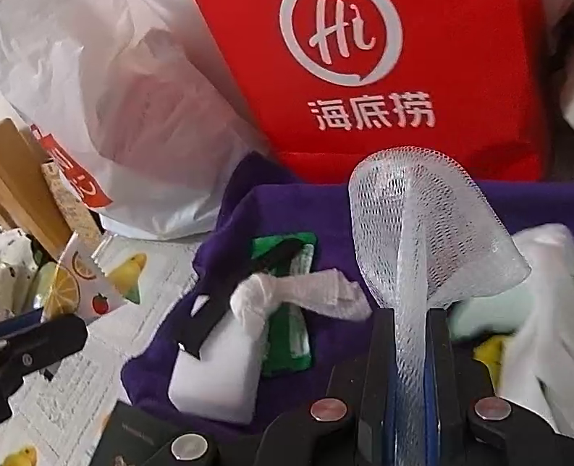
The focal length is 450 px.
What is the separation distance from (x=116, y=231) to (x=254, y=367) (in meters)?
0.319

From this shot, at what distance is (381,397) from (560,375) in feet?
0.375

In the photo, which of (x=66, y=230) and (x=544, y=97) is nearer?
(x=544, y=97)

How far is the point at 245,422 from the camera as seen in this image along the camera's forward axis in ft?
0.838

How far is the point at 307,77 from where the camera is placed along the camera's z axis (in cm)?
30.3

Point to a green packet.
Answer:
[285, 316]

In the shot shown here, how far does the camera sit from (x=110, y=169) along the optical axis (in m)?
0.356

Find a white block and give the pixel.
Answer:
[218,374]

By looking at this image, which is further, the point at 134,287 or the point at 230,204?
the point at 134,287

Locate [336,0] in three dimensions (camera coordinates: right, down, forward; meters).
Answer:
(0.024, -0.141, 0.245)

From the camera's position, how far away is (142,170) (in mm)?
365

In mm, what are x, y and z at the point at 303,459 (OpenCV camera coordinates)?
(1, 37, 66)

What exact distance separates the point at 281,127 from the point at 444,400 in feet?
1.018

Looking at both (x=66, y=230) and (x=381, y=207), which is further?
(x=66, y=230)

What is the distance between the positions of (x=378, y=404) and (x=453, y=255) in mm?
66

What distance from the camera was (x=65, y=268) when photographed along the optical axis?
200 mm

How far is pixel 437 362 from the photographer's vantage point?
0.086 metres

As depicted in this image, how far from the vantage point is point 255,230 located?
380mm

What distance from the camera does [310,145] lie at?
36.0 centimetres
